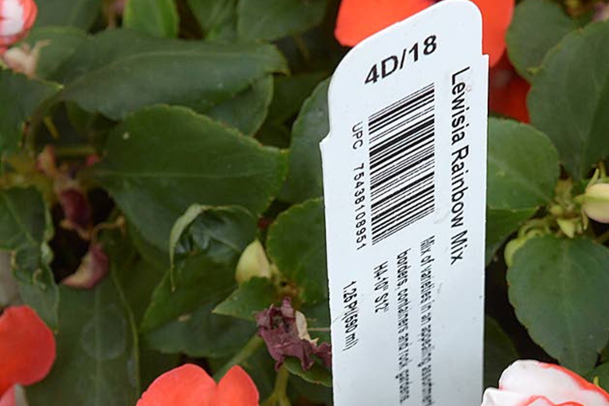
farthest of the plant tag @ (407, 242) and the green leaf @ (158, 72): the green leaf
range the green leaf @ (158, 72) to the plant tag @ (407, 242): 10.4 cm
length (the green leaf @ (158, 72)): 5.4 cm
